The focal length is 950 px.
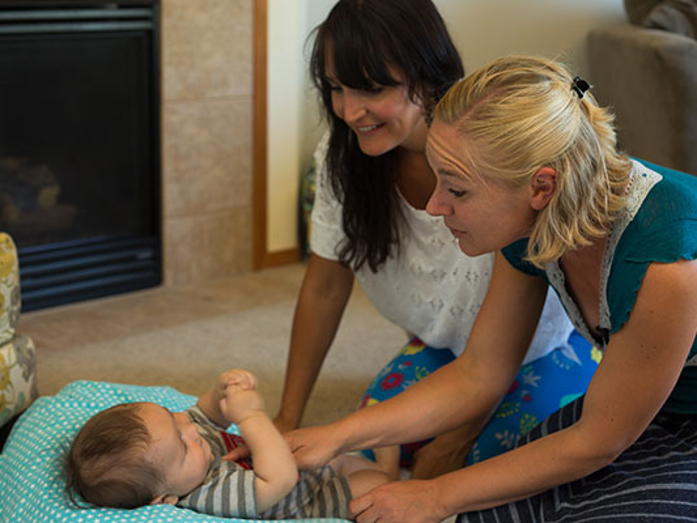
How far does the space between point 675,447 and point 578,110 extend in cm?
49

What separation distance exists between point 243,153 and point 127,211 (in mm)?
415

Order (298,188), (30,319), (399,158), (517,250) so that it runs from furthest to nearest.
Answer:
1. (298,188)
2. (30,319)
3. (399,158)
4. (517,250)

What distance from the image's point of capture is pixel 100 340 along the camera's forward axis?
2.55m

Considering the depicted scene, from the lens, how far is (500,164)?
1.12 metres

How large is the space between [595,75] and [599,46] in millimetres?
129

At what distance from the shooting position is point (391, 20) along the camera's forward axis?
1.53m

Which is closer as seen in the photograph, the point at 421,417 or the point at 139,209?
the point at 421,417

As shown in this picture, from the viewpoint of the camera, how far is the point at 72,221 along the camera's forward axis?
2889 millimetres

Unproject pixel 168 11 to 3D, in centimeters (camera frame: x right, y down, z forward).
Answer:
(-53, -73, 277)

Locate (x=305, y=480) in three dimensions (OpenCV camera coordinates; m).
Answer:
(-0.07, 0.34, 1.47)

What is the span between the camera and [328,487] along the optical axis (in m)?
1.48

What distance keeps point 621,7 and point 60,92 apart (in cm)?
218

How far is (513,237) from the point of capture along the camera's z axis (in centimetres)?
120

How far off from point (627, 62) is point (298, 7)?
3.59 ft

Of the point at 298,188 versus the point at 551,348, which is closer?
the point at 551,348

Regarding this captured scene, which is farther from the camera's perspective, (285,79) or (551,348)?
(285,79)

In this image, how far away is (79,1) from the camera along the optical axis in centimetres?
261

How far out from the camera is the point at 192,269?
3080 mm

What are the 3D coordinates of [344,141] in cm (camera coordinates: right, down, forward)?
(-1, -22, 171)

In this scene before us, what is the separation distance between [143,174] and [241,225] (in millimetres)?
379

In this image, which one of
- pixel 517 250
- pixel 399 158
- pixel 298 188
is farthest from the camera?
pixel 298 188

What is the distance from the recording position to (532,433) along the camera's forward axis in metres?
1.45
